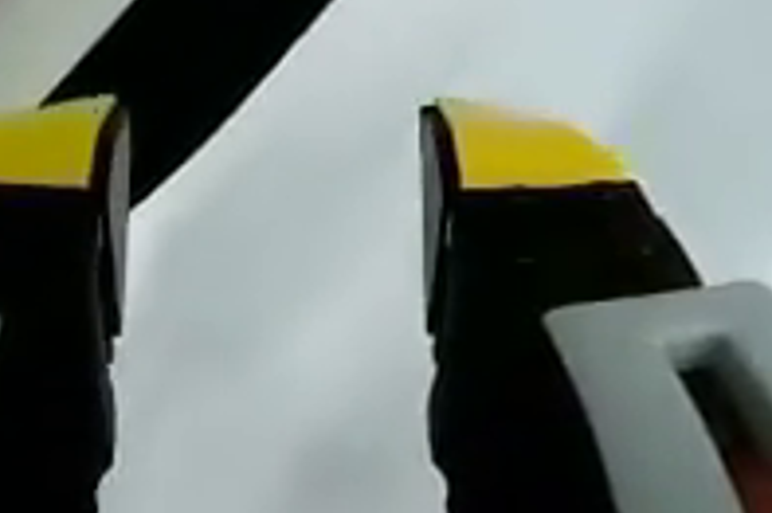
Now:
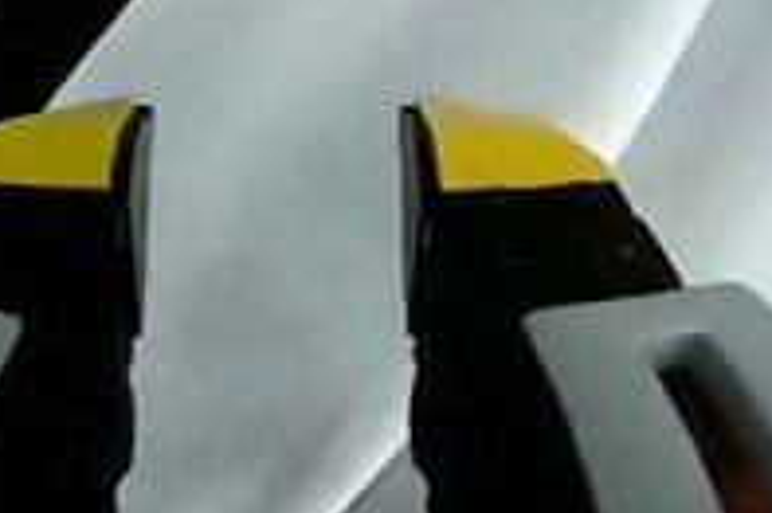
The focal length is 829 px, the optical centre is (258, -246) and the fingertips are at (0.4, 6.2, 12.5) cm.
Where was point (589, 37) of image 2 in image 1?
[745, 254]
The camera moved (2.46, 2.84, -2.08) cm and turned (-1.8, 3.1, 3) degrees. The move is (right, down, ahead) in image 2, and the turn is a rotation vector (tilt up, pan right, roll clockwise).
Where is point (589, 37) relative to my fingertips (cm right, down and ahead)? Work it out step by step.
In image 1: (745, 254)
Lens distortion: too large to triangulate
Depth ≈ 13.2 cm
Right of the camera ≈ 5.9 cm
Down from the camera ≈ 5.0 cm
Offset = (right, down, depth) - fingertips = (5.9, 5.0, 13.2) - (0.4, 6.2, 12.5) = (5.5, -1.2, 0.7) cm
Between the fingers? no
